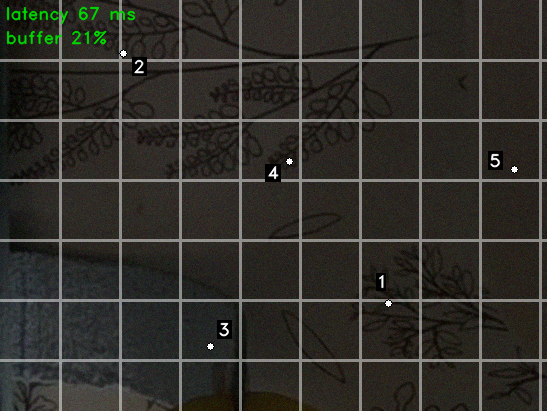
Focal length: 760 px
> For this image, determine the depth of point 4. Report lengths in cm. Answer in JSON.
{"result_cm": 11.0}
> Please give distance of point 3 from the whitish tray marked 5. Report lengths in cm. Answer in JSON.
{"result_cm": 6.2}
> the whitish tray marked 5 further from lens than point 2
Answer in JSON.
{"result": false}
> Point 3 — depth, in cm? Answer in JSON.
{"result_cm": 11.5}
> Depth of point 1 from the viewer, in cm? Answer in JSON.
{"result_cm": 11.3}
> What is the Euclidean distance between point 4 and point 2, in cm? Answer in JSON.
{"result_cm": 2.9}
